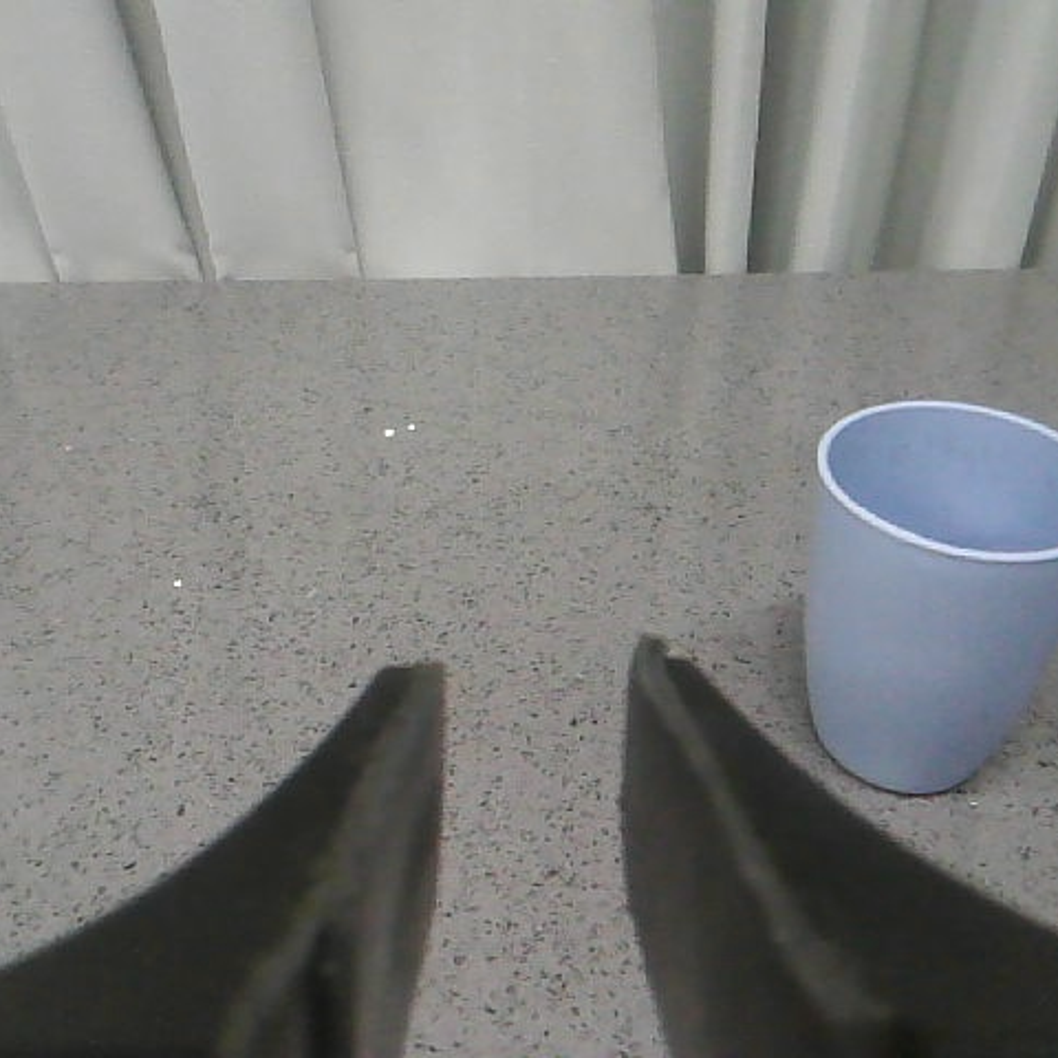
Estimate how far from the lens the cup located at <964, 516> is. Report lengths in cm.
Approximately 34 cm
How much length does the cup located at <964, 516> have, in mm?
Approximately 117 mm
